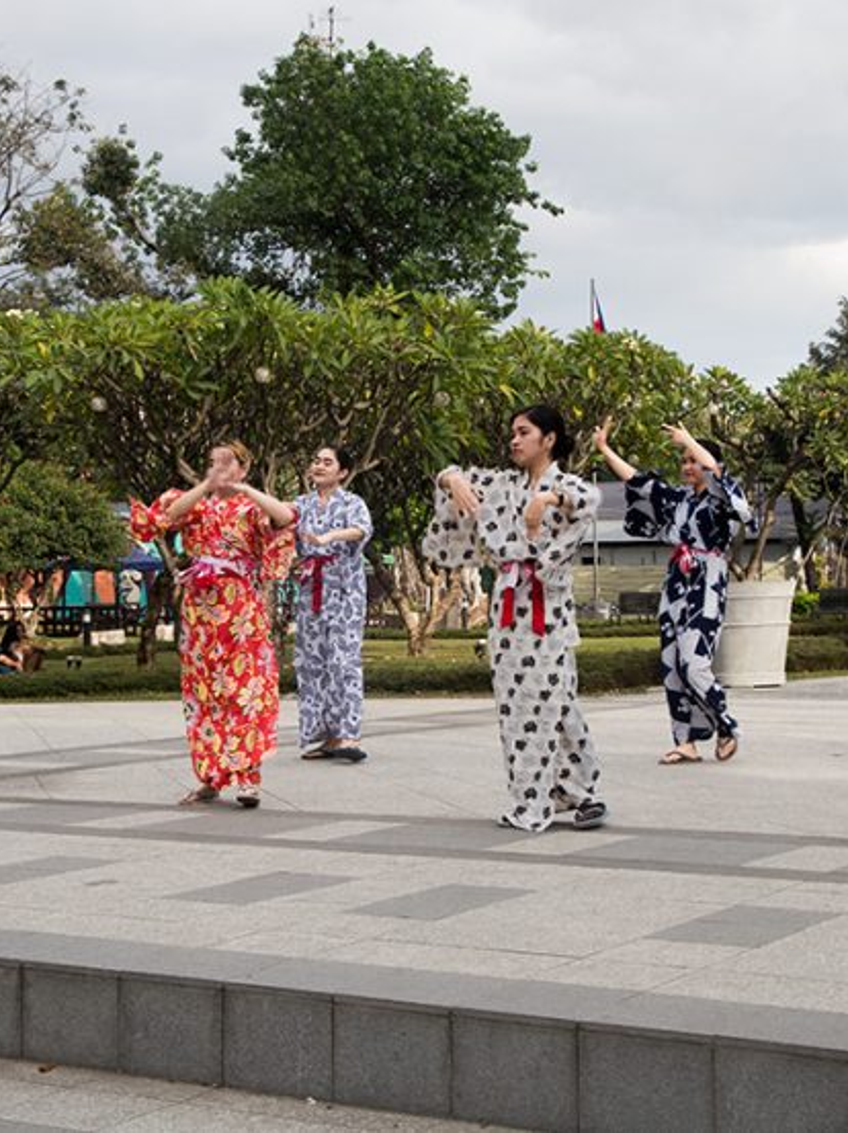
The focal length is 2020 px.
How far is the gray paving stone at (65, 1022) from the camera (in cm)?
521.9
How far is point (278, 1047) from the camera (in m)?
4.879
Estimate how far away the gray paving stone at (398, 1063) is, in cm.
471.5
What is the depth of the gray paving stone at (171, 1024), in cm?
505.1
